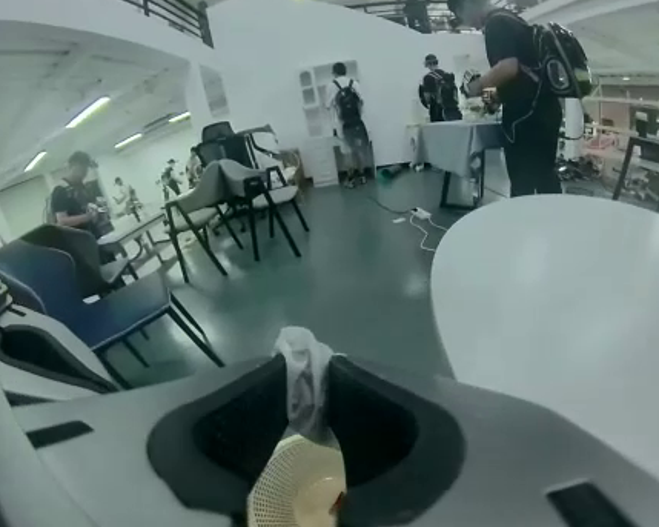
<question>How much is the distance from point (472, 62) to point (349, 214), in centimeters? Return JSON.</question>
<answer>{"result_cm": 591.1}</answer>
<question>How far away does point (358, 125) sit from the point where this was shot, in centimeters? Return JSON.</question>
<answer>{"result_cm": 300.4}</answer>
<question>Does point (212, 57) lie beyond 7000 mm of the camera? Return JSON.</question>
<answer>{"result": false}</answer>
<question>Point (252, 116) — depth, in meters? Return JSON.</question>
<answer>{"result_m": 3.542}</answer>
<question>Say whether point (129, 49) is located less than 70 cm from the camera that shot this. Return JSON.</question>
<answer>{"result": false}</answer>
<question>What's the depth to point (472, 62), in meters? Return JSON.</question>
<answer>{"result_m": 4.133}</answer>
